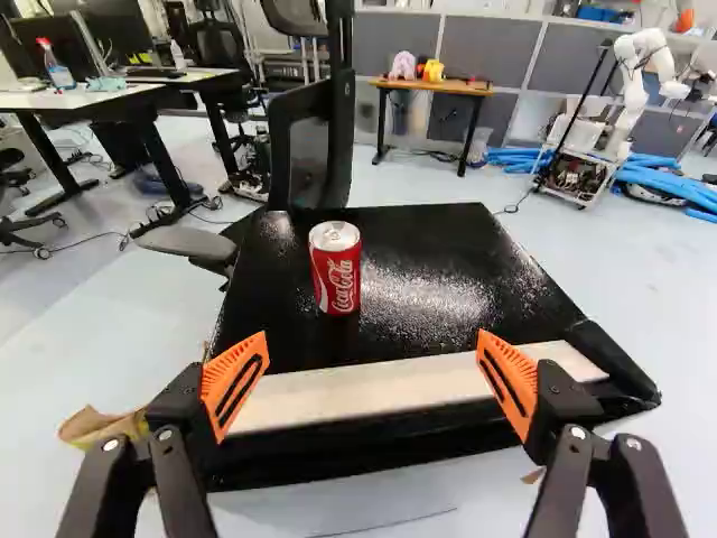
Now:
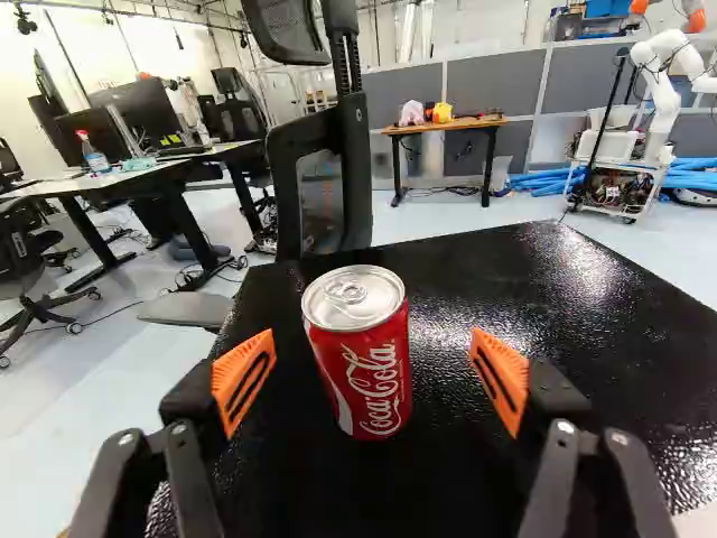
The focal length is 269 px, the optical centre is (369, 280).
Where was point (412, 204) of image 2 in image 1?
[393, 164]
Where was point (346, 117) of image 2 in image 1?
[336, 91]
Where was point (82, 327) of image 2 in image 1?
[50, 253]
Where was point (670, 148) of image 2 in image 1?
[629, 144]
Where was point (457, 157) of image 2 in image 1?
[442, 121]
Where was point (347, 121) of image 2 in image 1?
[337, 95]
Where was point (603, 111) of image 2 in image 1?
[578, 99]
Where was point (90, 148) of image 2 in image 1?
[53, 60]
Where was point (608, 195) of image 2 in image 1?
[568, 181]
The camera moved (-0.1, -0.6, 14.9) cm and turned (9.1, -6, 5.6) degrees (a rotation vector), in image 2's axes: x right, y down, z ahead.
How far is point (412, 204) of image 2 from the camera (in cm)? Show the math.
In image 1: (393, 164)
Lens distortion: small
With the camera's turn undone = (393, 164) rotated by (-9.1, 6, -5.6) degrees = (411, 208)
Disparity in y = 208 - 204 = 4 px, too small to triangulate
Depth by eye ≈ 279.0 cm
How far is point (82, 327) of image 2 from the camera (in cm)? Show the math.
In image 1: (50, 253)
Lens distortion: too large to triangulate
Depth by eye ≈ 165.6 cm
